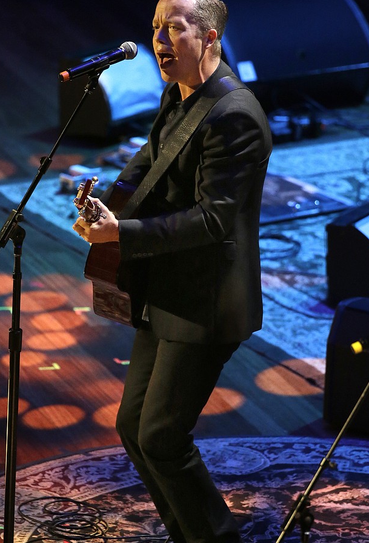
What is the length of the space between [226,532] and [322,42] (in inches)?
450

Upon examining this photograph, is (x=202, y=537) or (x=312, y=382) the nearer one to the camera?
(x=202, y=537)

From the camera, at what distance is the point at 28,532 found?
7405 mm

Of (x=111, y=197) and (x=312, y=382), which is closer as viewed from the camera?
(x=111, y=197)

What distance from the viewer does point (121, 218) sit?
6.16m

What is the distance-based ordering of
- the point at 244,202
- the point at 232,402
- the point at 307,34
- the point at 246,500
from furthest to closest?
the point at 307,34 > the point at 232,402 > the point at 246,500 > the point at 244,202

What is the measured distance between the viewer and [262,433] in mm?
9020

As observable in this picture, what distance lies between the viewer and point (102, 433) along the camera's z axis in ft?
29.1

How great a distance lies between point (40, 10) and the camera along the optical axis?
19.8 m

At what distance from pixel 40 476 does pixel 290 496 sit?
0.88 meters

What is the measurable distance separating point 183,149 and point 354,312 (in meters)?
3.13

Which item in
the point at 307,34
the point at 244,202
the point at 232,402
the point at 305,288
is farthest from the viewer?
the point at 307,34

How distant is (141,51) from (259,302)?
10.5 m

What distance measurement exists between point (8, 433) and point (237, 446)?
254 centimetres

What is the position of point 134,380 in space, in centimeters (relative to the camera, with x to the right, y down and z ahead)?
(-14, 31, 654)

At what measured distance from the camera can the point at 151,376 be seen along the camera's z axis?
635 centimetres

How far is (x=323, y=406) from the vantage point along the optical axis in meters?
9.41

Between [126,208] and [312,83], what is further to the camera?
[312,83]

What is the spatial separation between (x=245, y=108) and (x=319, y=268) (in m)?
7.01

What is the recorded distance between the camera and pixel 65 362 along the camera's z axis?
10070 mm

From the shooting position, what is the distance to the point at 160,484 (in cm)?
634

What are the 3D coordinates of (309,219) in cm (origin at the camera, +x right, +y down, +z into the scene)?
(76, -32, 1421)

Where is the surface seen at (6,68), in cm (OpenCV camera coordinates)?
(-135, -154, 1779)
